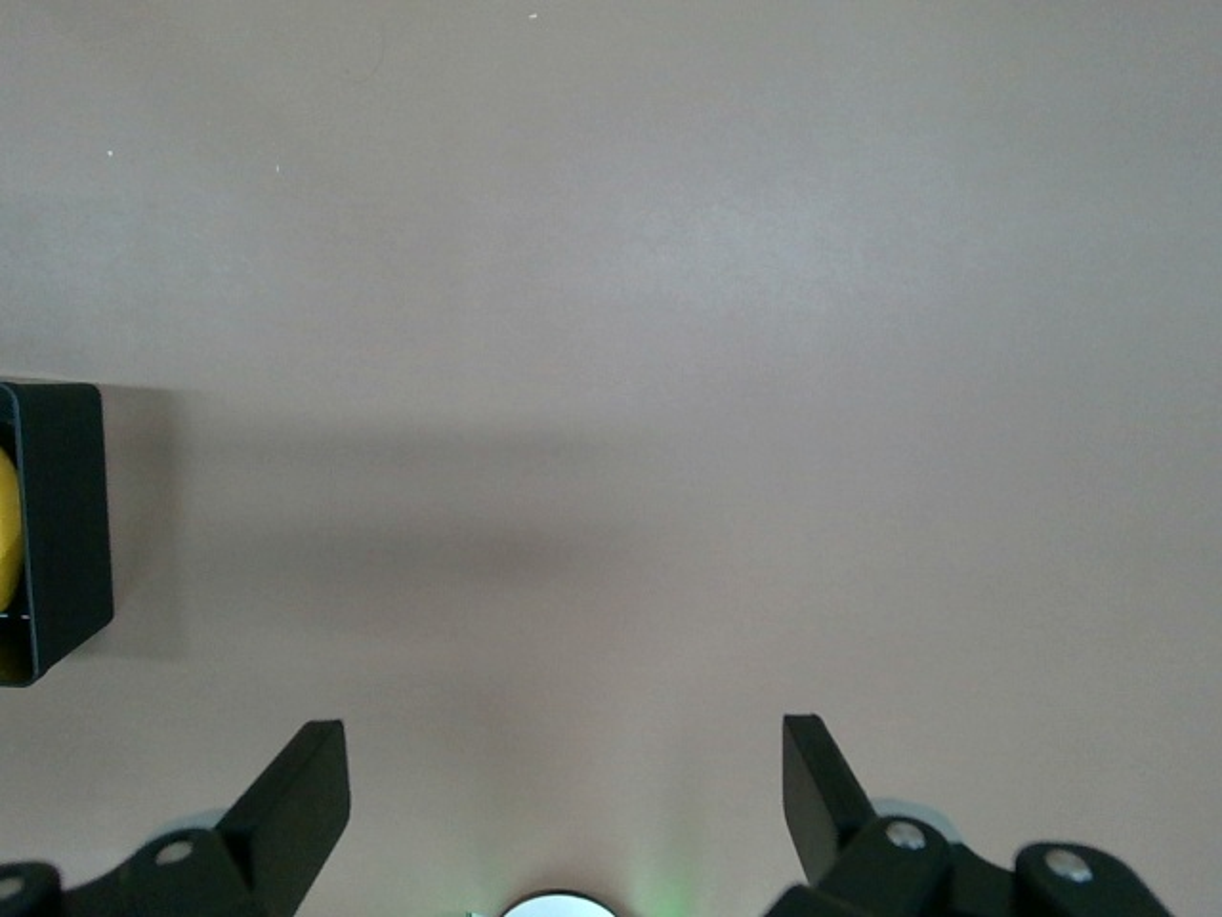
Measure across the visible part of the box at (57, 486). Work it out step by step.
Actual size ≈ 22.8 cm
Opposite edges: (57, 383), (57, 663)
Size in pixels = 663 - 383 = 280 px
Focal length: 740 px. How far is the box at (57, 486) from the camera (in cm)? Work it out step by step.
Depth = focal length · actual size / size in pixels = 740 · 22.8 / 280 = 60.3 cm
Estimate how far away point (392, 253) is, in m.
0.616
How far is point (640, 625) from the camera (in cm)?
67.1
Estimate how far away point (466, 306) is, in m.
0.623
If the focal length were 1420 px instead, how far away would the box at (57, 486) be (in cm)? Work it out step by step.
Depth = focal length · actual size / size in pixels = 1420 · 22.8 / 280 = 115.6 cm
